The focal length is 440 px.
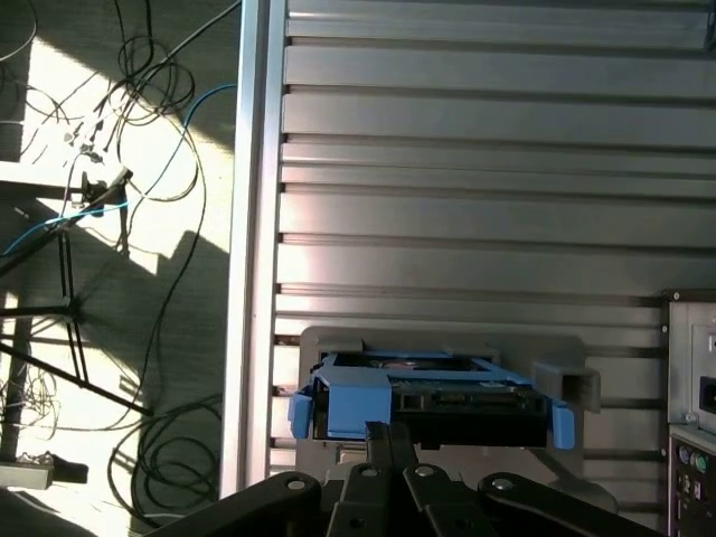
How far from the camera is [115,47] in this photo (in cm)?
119.2

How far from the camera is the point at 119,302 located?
1.175 m

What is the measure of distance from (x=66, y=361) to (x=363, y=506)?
1336 millimetres

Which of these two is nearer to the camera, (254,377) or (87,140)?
(254,377)

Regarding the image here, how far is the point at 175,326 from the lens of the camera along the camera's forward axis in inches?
46.24

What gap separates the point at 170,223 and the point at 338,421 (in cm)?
113.3

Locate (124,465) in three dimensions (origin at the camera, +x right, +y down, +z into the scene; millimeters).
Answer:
(-621, 510, 1166)

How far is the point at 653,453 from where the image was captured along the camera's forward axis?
0.338 m

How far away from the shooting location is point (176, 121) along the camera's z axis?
119.1 cm

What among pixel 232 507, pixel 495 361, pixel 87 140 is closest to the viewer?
pixel 232 507

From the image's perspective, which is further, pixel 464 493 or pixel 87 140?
pixel 87 140

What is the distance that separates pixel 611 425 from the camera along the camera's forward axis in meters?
0.340

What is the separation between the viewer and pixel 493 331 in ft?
1.119

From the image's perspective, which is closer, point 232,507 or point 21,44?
point 232,507

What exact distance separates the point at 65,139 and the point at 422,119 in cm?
118.2

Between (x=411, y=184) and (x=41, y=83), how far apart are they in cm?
130.3

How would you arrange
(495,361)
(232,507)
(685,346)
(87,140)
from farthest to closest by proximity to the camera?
1. (87,140)
2. (685,346)
3. (495,361)
4. (232,507)

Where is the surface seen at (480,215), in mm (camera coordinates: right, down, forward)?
(96, -46, 347)

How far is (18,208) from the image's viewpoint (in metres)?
1.156

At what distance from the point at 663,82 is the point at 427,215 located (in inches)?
8.58

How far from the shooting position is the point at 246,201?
346mm

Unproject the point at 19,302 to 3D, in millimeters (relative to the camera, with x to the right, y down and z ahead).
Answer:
(-892, 74, 1153)

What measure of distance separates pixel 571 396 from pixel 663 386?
0.275 ft
